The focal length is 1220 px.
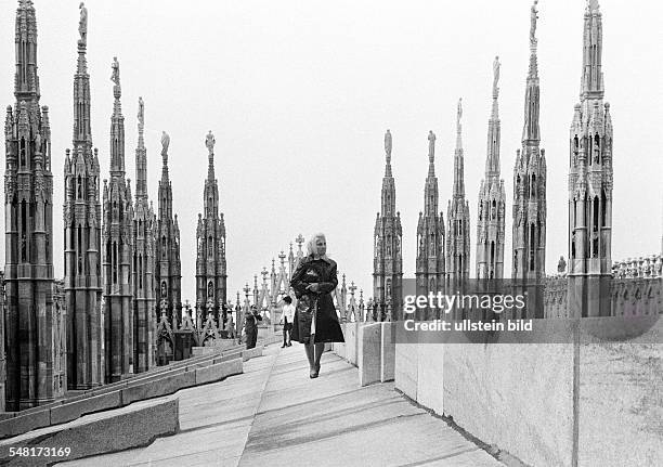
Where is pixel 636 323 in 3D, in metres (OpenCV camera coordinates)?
(1.05, 0.31, 4.20)

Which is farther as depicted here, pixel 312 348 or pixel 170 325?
pixel 170 325

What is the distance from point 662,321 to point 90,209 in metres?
27.5

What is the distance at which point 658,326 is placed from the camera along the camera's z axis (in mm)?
3949

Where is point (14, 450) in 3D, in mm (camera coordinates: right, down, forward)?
(-3740, 2557, 14367)

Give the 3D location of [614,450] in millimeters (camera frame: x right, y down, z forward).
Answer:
(990, 757, 4254)

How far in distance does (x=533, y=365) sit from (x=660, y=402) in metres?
1.67

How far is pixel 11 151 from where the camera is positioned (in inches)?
964

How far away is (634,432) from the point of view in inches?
160

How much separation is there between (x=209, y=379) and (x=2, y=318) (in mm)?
8291

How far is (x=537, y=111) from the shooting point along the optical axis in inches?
1294

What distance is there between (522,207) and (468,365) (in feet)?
87.7

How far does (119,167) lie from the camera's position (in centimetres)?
3641

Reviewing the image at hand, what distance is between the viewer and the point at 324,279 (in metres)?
12.7

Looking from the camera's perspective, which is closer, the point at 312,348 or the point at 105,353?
the point at 312,348

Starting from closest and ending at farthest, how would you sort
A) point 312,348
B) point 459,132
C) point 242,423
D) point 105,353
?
point 242,423, point 312,348, point 105,353, point 459,132

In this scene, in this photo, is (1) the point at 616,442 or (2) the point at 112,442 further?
(2) the point at 112,442

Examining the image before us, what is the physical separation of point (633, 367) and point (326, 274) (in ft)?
28.4

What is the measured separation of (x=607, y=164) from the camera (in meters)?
25.4

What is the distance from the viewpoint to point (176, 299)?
51.0 meters

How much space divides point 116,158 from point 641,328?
1310 inches

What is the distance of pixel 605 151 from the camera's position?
25.3 m

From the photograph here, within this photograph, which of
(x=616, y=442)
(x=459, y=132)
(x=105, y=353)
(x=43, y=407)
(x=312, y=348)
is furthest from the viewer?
(x=459, y=132)
